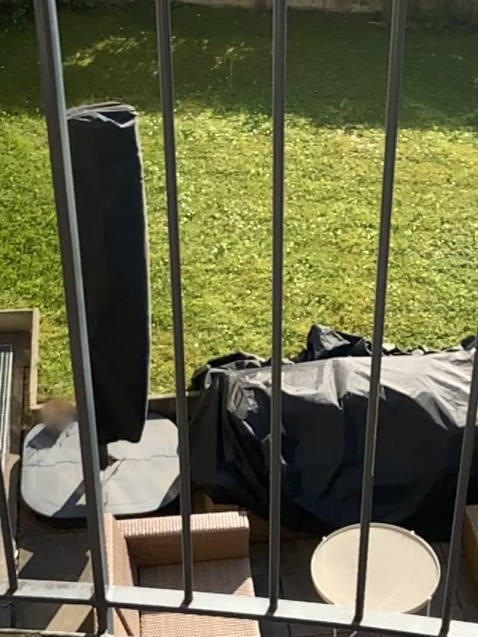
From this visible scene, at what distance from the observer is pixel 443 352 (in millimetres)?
1659

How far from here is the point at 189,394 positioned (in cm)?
165

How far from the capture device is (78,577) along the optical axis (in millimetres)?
1878

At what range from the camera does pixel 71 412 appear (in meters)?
1.69

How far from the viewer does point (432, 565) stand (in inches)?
71.1

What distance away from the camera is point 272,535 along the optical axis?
180cm

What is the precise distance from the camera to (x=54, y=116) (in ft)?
4.85
